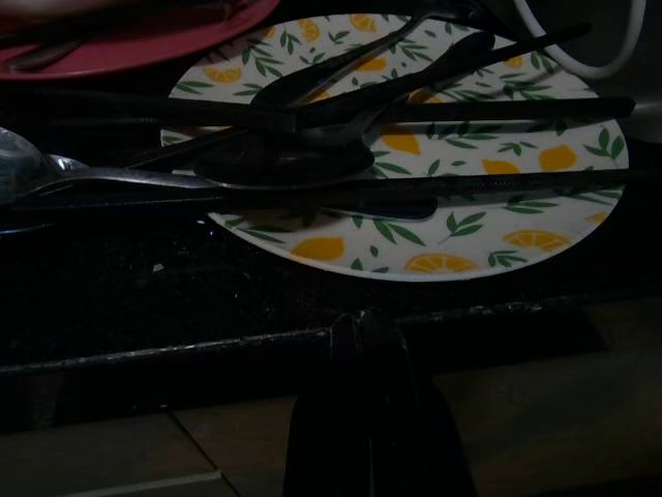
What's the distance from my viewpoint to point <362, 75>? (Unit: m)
Close to 0.228m.
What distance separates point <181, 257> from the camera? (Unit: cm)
Roughly 15.5cm from the viewpoint.
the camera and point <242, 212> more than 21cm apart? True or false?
False
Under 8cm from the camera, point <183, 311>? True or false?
False
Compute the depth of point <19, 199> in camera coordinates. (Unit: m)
Its depth is about 0.152m.
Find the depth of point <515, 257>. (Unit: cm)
Looks like 15.2cm.
